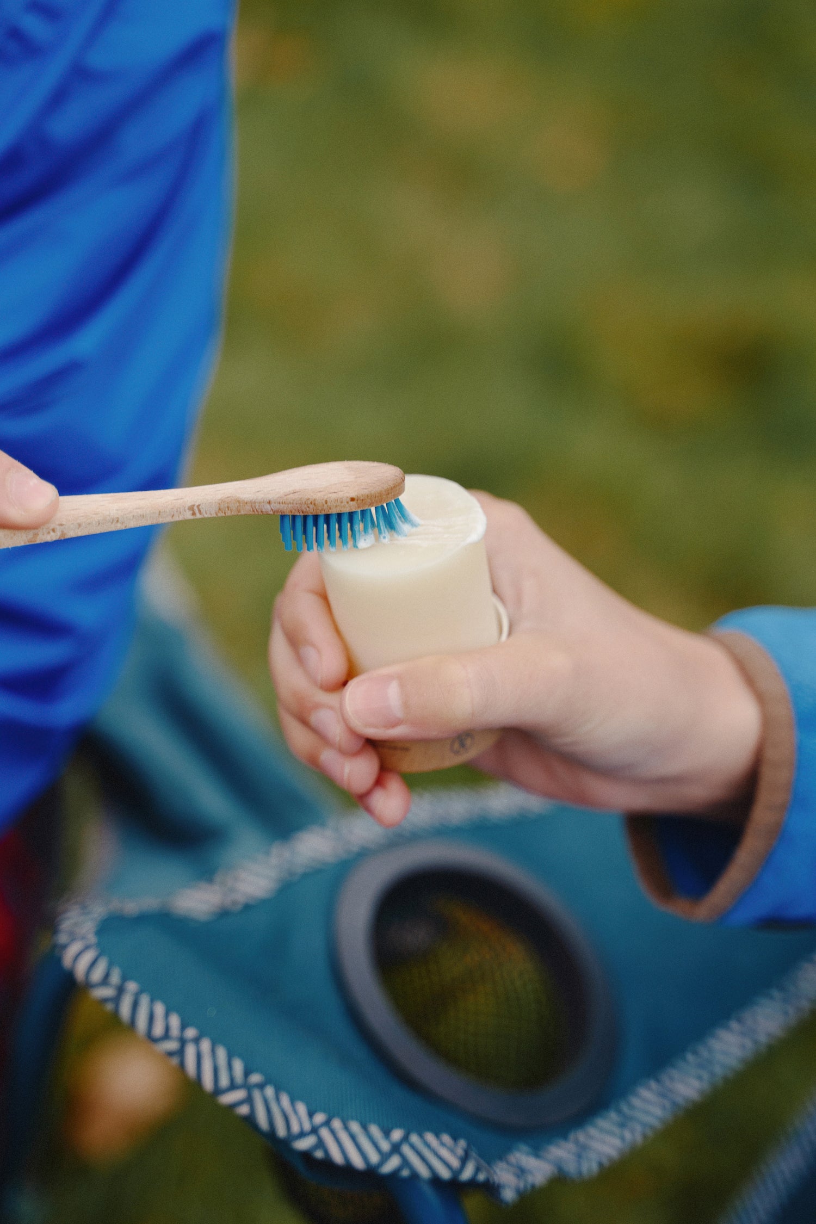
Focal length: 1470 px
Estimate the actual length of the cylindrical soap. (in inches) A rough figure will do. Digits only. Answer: 3
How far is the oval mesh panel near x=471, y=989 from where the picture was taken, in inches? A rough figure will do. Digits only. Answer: 16
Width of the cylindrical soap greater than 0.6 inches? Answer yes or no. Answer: yes
